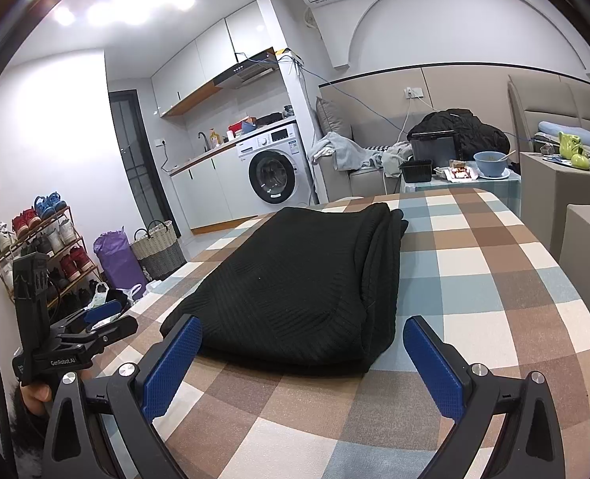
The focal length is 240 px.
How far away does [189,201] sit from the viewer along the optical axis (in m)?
3.360

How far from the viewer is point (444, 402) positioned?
0.058 metres

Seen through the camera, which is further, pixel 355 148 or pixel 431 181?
pixel 355 148

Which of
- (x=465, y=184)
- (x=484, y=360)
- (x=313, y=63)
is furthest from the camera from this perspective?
(x=313, y=63)

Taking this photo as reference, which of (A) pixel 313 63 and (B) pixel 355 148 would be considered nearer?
(B) pixel 355 148

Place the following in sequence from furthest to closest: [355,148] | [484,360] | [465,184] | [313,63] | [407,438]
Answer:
[313,63] > [355,148] > [465,184] > [484,360] > [407,438]

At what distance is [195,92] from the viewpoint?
8.927 feet

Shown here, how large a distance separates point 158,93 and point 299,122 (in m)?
2.681

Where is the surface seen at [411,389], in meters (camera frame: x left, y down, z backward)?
(-0.086, 0.110, -0.137)

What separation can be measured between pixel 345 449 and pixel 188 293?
0.382 m

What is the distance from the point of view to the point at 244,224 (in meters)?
0.766

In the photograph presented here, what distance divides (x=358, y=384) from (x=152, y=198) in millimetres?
3882

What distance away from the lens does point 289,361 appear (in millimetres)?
185

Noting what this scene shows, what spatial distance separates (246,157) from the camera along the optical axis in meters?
2.505

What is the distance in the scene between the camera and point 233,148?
8.653 ft

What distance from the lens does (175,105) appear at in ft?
9.436

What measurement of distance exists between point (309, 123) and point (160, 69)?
9.435ft

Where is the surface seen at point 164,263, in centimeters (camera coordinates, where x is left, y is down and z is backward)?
(102.2, 17.7, -168.0)

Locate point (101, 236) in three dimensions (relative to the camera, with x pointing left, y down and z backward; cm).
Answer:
(145.5, -4.3, -138.1)

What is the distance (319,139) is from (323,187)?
509mm

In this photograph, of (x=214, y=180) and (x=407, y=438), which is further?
(x=214, y=180)

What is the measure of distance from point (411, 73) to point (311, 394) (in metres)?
3.149

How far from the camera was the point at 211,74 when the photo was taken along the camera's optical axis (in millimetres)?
2447
